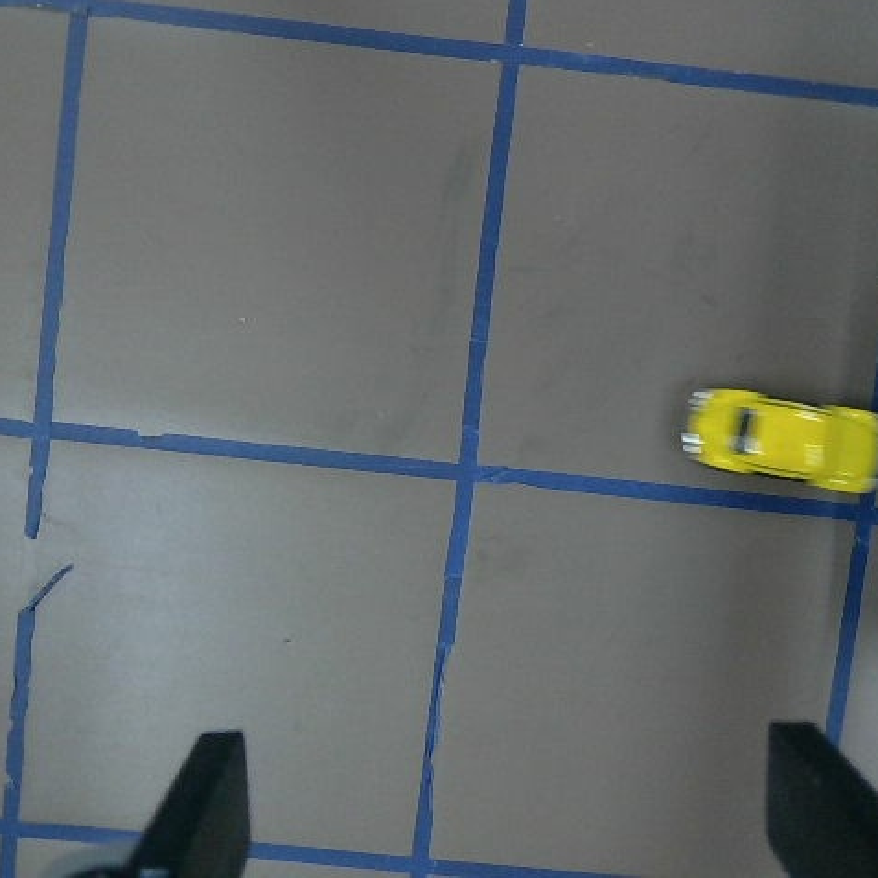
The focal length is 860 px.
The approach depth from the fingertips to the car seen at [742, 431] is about 13.0 in.
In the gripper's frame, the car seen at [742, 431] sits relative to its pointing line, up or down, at 0.9 in up.
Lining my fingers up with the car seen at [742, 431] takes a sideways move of 6.3 in right.
